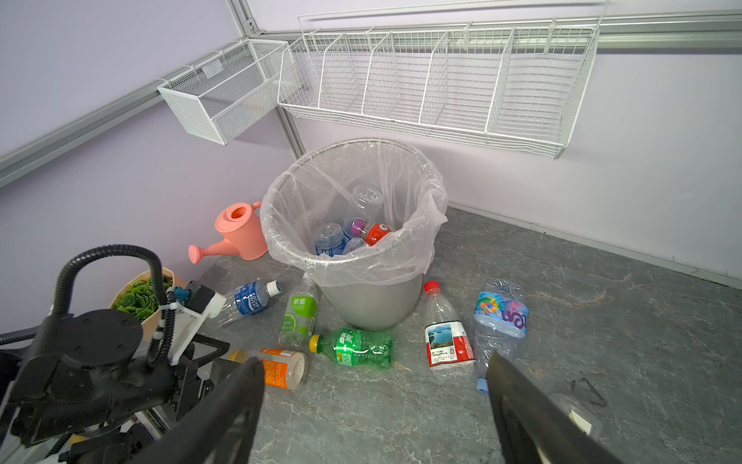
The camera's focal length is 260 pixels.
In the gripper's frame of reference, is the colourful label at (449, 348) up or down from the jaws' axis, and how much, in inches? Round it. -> 12in down.
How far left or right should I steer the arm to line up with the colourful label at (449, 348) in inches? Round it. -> 5in right.
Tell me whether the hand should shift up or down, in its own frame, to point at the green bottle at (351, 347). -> Down.
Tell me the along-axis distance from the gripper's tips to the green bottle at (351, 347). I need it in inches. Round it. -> About 11in.
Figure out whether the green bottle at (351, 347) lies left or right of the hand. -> Left.
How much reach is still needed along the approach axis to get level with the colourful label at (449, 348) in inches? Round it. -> About 11in.
